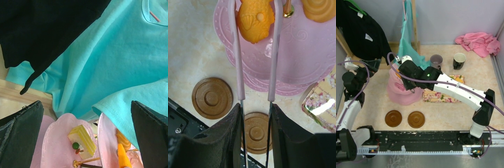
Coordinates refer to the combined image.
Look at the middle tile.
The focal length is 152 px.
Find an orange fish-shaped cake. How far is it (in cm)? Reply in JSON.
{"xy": [255, 19], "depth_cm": 12.5}
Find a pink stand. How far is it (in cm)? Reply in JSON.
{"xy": [296, 59], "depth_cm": 16.4}
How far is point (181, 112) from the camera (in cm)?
41.3
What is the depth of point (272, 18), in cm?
12.9
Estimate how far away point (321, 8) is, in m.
0.15
